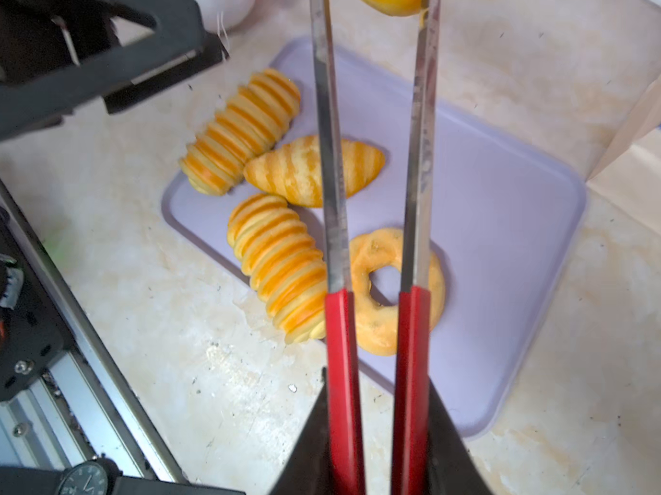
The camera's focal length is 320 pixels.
- Which answer, right or left, is the mistaken side of the gripper where the striped croissant at [304, 169] sits in the camera view?
- Right.
- A card covers exactly one half of the image, left or right. Which half must it be if the part of the lilac tray at [498, 216] is showing?
- Left.
